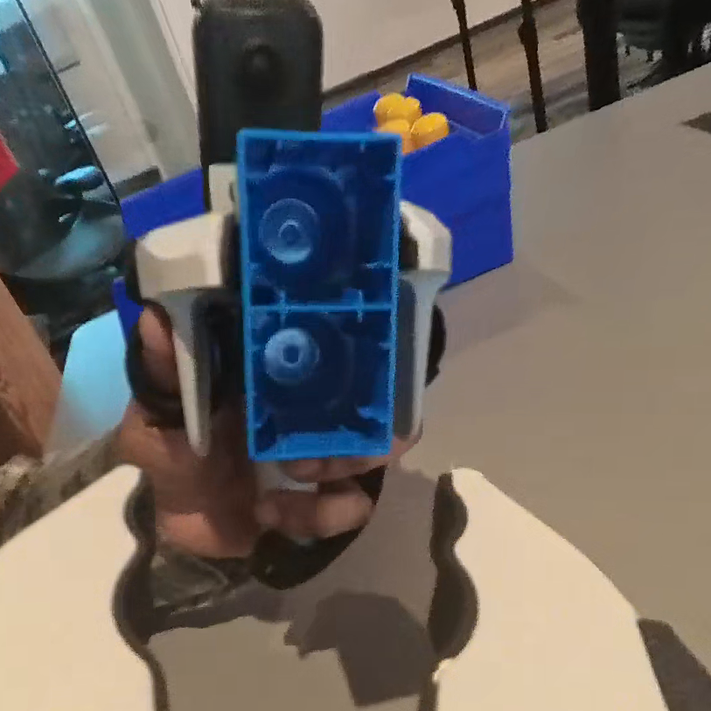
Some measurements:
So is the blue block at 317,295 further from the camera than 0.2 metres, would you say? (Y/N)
N.

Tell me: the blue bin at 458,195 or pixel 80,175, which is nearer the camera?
The blue bin at 458,195.

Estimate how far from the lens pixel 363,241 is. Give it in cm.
16.0 centimetres.

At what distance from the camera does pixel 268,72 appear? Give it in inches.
10.8 inches.

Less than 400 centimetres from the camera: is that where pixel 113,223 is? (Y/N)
Y.

